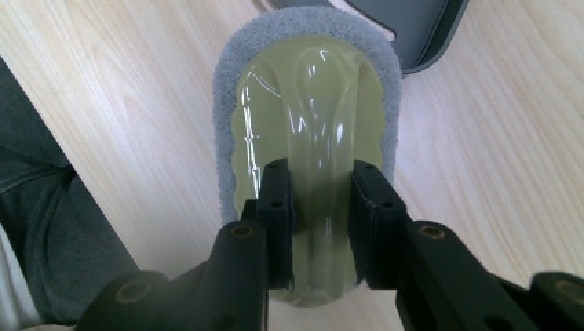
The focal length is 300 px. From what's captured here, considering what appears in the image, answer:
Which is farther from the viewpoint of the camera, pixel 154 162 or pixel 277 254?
pixel 154 162

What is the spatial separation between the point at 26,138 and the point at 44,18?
0.574ft

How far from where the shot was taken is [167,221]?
0.244 meters

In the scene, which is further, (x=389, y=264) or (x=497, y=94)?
(x=497, y=94)

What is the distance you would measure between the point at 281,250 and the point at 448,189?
0.615 ft

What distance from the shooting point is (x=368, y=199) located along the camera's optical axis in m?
0.081

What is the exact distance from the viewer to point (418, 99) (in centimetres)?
21.2

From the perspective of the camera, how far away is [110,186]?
9.55 inches

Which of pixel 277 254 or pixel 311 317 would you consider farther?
pixel 311 317

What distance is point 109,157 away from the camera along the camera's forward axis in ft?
0.783

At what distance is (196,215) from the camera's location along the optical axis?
24.2 cm

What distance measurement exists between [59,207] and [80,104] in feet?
0.563

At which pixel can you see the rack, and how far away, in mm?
(413, 26), 201 mm

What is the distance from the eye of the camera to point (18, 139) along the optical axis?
1.086ft

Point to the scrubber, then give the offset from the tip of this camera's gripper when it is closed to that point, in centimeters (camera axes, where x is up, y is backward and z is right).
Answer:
(310, 130), offset (1.7, 1.9, -0.3)

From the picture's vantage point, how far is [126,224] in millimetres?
247

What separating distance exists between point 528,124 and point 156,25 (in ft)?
0.898

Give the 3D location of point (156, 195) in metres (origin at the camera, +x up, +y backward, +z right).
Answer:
(-0.024, -0.241, -0.109)

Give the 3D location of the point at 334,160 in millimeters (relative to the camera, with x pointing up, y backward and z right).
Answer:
(1, -94, 13)
